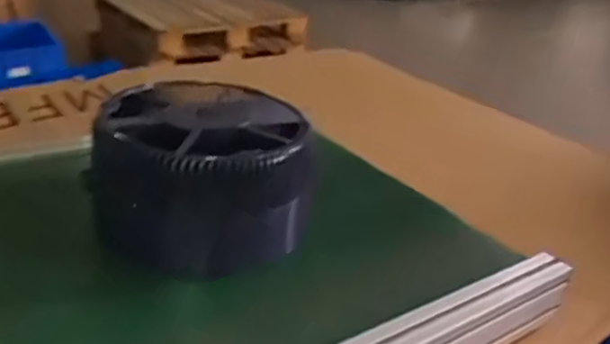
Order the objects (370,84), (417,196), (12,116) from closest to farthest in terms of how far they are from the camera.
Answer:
(417,196) < (12,116) < (370,84)

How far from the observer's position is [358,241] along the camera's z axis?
90.5cm

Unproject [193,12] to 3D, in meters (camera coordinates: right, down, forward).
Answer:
(-0.504, -0.724, 2.632)

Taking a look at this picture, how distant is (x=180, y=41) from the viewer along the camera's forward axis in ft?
8.59

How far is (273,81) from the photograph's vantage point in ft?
6.12

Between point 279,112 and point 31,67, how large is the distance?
201.8cm

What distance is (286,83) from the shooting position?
184.5 centimetres

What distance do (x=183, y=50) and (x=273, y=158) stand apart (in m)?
2.19

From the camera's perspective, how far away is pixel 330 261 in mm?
931

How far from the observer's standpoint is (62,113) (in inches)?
44.38

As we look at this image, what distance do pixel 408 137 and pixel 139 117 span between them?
1.15 metres

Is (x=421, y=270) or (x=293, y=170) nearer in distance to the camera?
(x=293, y=170)

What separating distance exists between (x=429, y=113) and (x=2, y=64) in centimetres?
179.1

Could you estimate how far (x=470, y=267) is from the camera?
0.86 metres

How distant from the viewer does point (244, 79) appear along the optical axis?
6.192 ft

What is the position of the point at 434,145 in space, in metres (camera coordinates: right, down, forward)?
(0.355, -0.073, 1.596)

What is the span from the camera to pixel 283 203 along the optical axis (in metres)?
0.65

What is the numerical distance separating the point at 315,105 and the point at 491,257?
110.2 centimetres

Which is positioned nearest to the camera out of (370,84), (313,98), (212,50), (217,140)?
(217,140)

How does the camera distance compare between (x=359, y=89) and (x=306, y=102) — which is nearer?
(x=359, y=89)

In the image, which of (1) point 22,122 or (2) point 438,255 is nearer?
(2) point 438,255

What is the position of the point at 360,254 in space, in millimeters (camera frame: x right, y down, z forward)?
(87, 130, 916)

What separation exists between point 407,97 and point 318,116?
0.37 meters
